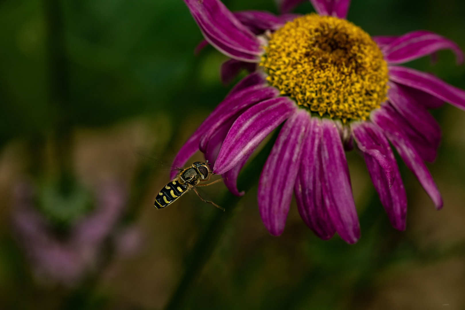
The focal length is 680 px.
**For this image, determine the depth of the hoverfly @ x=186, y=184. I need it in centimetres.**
It's about 12.1 cm away.

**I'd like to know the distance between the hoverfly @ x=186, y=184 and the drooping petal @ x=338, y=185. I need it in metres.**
0.028 m

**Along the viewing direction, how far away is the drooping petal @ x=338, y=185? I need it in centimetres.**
Approximately 10.9 cm.

